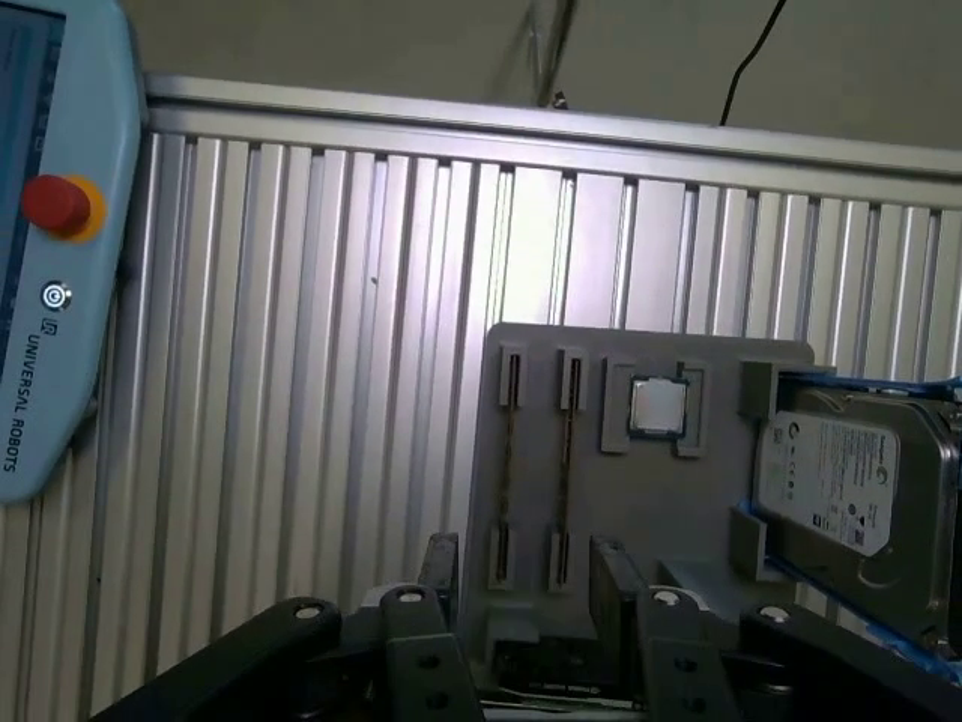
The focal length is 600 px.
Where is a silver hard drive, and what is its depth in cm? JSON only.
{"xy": [850, 482], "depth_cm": 27.9}
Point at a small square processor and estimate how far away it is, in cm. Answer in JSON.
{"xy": [657, 408], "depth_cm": 35.9}
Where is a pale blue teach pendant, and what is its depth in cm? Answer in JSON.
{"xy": [45, 226], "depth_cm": 31.2}
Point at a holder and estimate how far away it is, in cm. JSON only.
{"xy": [677, 513], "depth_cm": 37.2}
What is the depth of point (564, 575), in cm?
35.4
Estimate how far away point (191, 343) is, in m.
0.370
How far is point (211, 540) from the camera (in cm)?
37.3
